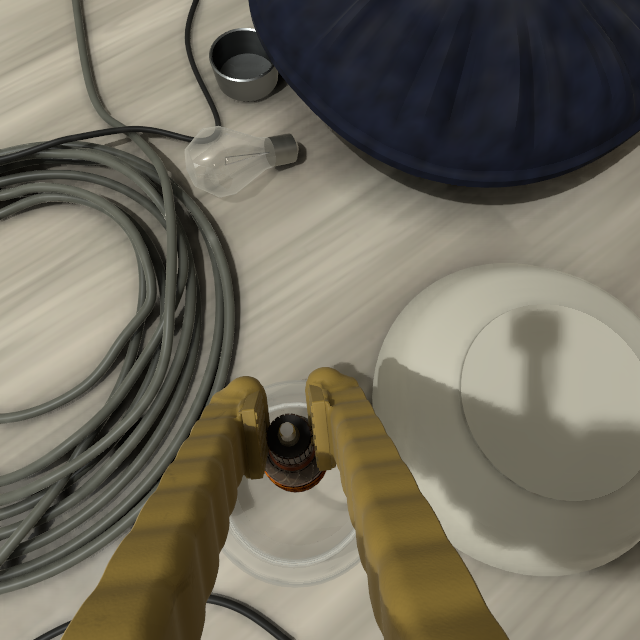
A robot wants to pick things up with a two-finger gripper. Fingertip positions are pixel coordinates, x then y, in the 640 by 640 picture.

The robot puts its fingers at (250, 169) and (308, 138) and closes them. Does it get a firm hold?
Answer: Yes

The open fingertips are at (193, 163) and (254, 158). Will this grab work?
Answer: No

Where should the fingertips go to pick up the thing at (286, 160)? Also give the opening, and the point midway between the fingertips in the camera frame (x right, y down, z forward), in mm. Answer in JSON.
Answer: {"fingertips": [[249, 158], [310, 153]], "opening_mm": 57, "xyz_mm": [-38, -155, 418]}

